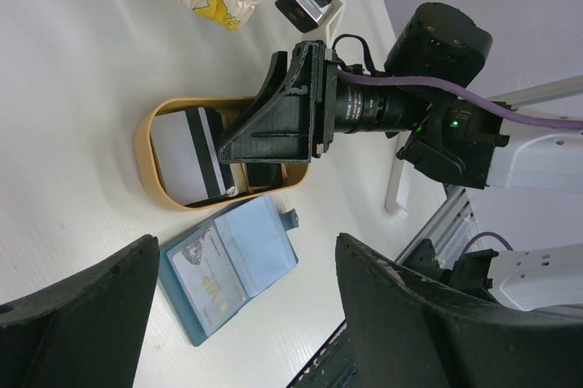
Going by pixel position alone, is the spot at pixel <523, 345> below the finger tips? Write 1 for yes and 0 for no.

1

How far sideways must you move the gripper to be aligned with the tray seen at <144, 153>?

left 9.0 centimetres

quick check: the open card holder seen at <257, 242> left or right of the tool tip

right

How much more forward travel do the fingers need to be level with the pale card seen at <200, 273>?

7.8 centimetres

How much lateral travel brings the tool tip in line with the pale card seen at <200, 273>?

left 4.6 centimetres

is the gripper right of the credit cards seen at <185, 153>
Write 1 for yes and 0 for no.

1

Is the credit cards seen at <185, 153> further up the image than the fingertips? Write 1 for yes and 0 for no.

1

